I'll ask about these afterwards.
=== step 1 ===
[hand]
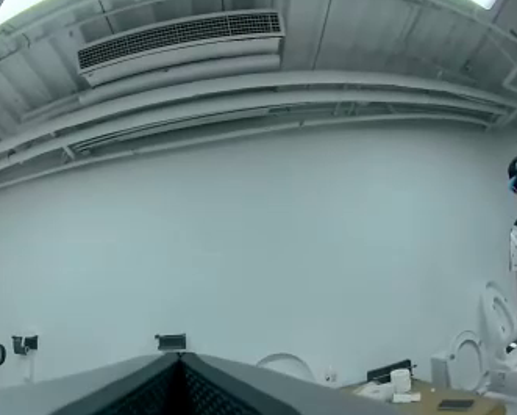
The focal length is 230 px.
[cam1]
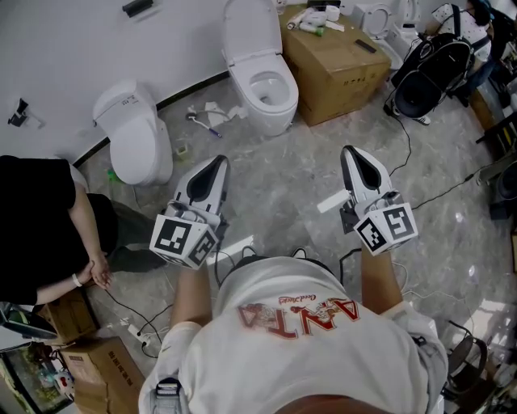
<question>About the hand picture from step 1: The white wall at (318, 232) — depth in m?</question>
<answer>1.60</answer>
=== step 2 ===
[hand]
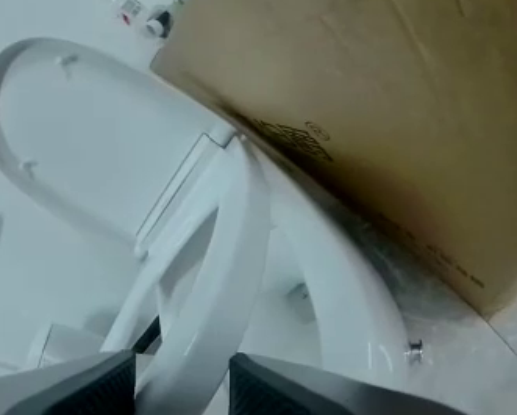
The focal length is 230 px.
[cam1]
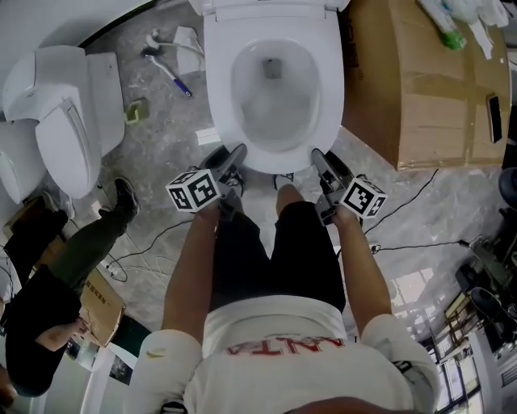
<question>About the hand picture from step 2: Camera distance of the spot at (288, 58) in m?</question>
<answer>0.18</answer>
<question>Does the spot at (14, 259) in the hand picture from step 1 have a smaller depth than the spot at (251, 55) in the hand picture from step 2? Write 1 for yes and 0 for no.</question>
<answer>0</answer>
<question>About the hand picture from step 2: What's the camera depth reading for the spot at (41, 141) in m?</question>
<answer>0.37</answer>
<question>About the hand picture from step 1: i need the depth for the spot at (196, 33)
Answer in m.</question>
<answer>1.20</answer>
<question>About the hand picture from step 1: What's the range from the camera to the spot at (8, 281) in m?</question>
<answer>1.16</answer>
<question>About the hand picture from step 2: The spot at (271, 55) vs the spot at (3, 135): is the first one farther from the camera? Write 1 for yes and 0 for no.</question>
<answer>0</answer>
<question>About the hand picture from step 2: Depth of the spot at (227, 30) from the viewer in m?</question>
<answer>0.19</answer>
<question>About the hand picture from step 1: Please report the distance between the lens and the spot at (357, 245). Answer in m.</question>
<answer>1.59</answer>
